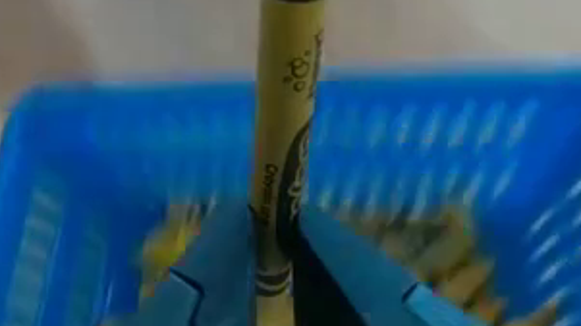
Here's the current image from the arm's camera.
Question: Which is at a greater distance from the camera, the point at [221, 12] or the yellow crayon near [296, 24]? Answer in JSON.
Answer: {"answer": "point at [221, 12]"}

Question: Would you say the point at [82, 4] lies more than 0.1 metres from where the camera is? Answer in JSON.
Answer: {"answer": true}

